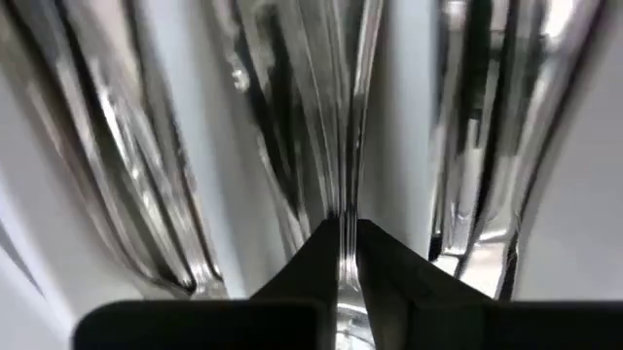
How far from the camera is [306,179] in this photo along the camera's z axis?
103mm

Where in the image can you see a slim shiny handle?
(343, 210)

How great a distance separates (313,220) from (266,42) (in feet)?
0.193

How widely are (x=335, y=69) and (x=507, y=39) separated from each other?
4.4cm

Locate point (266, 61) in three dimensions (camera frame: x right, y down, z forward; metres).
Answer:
(-0.013, -0.032, 0.087)

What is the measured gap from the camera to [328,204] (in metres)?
0.106

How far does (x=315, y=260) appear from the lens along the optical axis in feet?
0.240

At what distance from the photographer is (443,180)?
0.322 feet

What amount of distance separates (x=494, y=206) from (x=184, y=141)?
10.2cm

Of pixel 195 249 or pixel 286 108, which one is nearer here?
pixel 286 108

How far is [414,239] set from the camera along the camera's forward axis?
0.108m

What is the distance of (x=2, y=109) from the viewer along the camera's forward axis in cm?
9.3

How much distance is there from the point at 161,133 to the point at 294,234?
5.6 cm

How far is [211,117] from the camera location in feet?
0.303

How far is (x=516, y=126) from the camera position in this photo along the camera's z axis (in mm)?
90

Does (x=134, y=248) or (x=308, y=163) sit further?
(x=134, y=248)

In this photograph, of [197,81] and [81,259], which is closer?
[197,81]

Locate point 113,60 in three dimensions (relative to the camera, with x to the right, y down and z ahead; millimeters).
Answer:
(-57, -33, 88)
